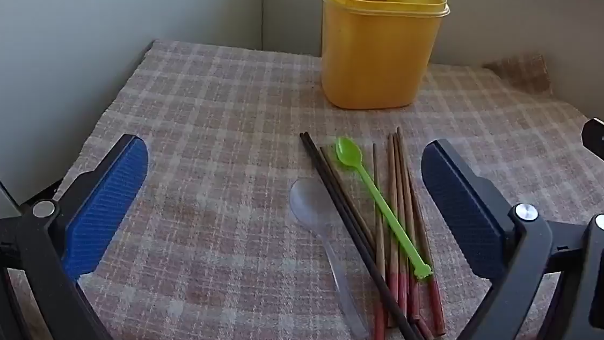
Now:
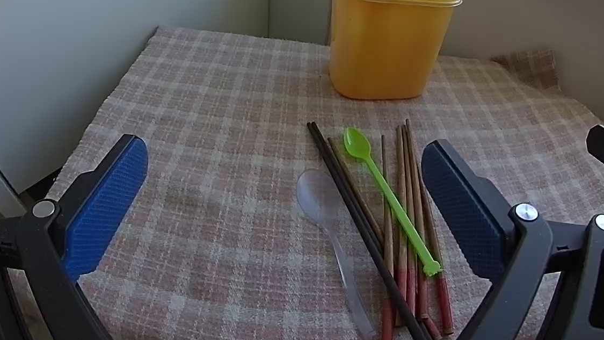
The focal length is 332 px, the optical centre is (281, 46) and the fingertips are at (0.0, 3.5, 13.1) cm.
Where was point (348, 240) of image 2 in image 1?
[340, 245]
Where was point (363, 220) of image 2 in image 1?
[355, 226]
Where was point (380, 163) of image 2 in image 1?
[372, 170]
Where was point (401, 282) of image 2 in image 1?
[393, 285]
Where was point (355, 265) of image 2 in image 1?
[348, 269]
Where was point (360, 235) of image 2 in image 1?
[352, 240]
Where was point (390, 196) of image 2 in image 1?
[381, 203]
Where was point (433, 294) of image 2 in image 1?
[425, 296]
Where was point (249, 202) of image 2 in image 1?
[244, 210]
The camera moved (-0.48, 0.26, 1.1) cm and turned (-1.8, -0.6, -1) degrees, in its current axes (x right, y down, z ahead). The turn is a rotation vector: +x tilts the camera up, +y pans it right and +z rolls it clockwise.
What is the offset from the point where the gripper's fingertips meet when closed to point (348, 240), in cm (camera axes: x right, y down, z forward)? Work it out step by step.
Same point in image 1: (340, 245)
Lens distortion: too large to triangulate
Depth by eye ≈ 23.9 cm
Right of the camera ≈ 5.6 cm
Down from the camera ≈ 16.2 cm
Offset = (right, down, depth) - fingertips = (5.6, 16.2, 23.9) - (0.0, 3.5, 13.1) = (5.6, 12.7, 10.8) cm
Is that point where the fingertips would close? no
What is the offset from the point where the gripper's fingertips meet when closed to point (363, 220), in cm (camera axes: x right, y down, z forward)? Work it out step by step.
Same point in image 1: (355, 226)
Lens distortion: too large to triangulate
Depth by eye ≈ 25.0 cm
Right of the camera ≈ 7.0 cm
Down from the camera ≈ 14.9 cm
Offset = (right, down, depth) - fingertips = (7.0, 14.9, 25.0) - (0.0, 3.5, 13.1) = (7.0, 11.4, 11.9) cm
Is that point where the fingertips would close? no
